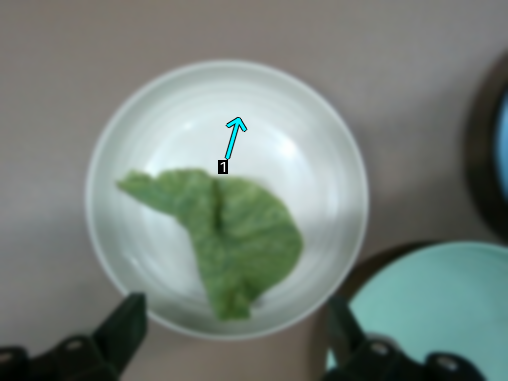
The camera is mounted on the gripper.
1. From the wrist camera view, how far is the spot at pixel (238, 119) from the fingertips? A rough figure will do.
137 millimeters
